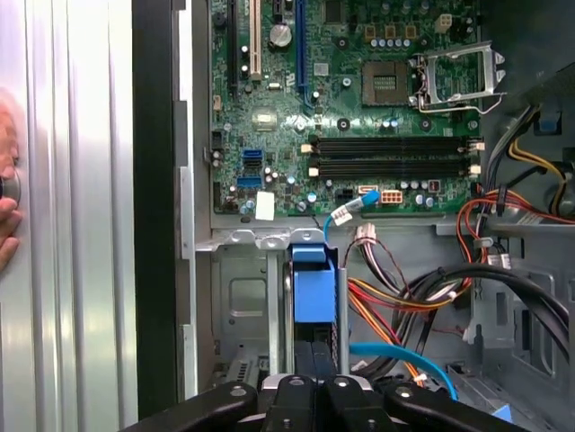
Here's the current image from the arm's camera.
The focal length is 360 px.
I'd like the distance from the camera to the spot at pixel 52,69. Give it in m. Approx. 0.341 m.
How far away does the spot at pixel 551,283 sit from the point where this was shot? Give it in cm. Approx. 23.8 cm.
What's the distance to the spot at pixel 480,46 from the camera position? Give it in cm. Approx. 30.4 cm.
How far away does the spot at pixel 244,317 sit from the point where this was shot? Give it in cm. Approx. 33.8 cm.
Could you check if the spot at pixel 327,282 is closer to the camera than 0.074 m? No.
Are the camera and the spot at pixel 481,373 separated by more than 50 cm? No.
